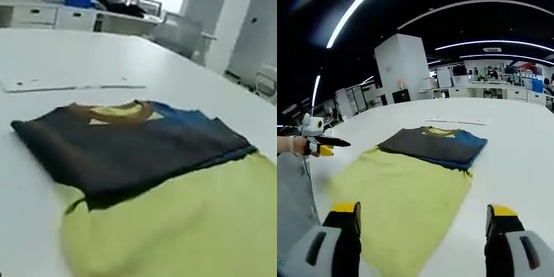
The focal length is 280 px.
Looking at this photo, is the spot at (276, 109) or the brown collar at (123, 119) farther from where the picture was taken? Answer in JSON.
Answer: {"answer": "spot at (276, 109)"}
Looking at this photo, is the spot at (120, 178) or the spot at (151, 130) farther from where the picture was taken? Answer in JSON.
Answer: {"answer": "spot at (151, 130)"}
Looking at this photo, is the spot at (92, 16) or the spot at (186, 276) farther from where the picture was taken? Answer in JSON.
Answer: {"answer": "spot at (92, 16)"}
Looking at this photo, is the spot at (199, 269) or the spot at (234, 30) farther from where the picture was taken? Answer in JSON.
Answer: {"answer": "spot at (234, 30)"}
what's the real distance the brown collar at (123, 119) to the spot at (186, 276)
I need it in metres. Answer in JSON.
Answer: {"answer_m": 0.249}
